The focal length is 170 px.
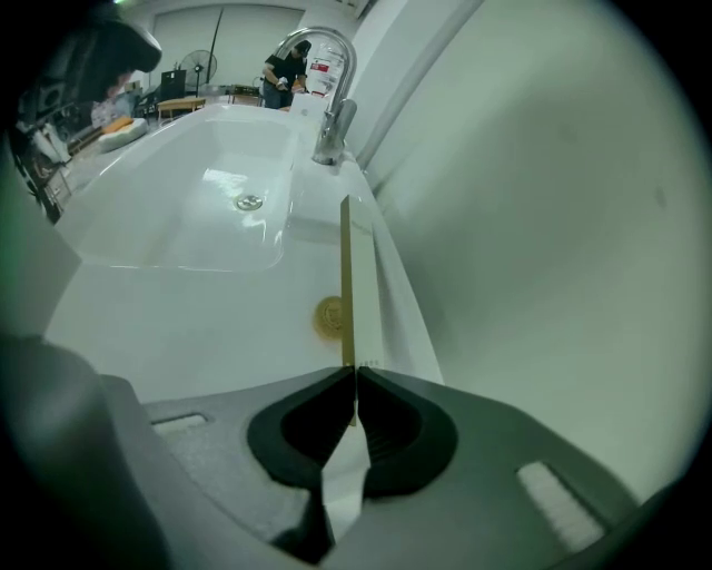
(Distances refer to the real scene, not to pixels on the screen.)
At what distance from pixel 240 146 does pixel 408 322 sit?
69.3cm

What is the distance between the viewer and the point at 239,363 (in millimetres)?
112

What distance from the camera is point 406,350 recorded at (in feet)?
0.455

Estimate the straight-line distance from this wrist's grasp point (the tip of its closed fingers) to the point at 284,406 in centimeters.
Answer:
5.2

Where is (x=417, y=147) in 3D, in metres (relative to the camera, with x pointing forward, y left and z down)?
(0.323, -0.147, -0.332)

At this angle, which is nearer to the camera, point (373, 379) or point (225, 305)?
point (373, 379)

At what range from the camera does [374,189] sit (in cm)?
49.2

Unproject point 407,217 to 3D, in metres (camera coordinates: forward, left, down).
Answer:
(0.353, -0.115, -0.154)

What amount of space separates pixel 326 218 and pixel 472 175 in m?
0.246

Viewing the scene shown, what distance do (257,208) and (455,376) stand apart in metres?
0.515

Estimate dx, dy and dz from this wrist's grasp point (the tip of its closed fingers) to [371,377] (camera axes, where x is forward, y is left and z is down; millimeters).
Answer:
(-17, -16, -1)

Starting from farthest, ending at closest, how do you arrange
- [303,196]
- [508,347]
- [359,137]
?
[359,137]
[303,196]
[508,347]

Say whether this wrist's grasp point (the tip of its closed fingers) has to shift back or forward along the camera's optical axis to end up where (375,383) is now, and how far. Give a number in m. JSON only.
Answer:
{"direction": "back", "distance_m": 0.022}

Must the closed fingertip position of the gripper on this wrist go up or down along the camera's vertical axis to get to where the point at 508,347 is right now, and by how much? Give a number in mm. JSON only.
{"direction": "down", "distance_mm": 24}

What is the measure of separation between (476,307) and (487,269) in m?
0.055

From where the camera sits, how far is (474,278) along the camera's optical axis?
0.216 meters

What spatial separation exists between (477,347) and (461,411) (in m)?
0.199

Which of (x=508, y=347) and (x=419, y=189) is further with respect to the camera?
(x=419, y=189)

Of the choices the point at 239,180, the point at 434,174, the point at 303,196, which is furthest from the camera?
the point at 239,180

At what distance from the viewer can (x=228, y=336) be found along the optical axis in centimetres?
11.8

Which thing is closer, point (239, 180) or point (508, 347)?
point (508, 347)

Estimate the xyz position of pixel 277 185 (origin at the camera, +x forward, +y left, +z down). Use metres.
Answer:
(0.402, 0.217, -0.280)

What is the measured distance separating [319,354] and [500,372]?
0.226 meters

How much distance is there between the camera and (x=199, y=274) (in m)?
0.134

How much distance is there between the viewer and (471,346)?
20.9 cm

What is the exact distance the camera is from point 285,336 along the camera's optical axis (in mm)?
141

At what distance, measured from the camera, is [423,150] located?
308 mm
